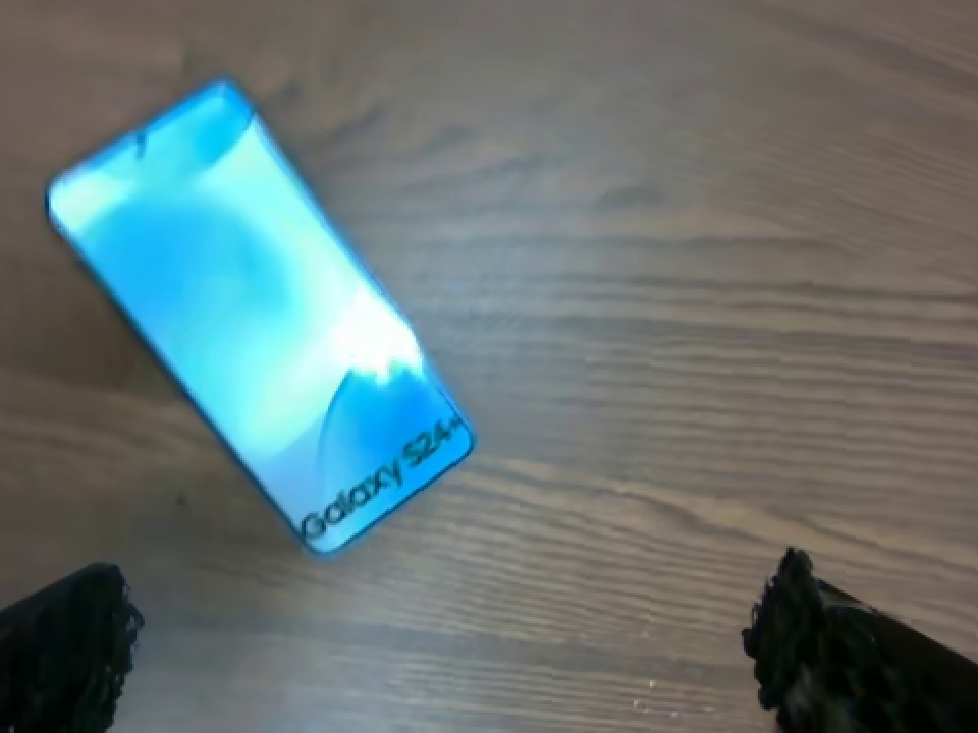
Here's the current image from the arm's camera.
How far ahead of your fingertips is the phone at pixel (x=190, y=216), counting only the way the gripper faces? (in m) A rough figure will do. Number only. 0.15
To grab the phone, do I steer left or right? left
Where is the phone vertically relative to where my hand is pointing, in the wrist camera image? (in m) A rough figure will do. up 0.02
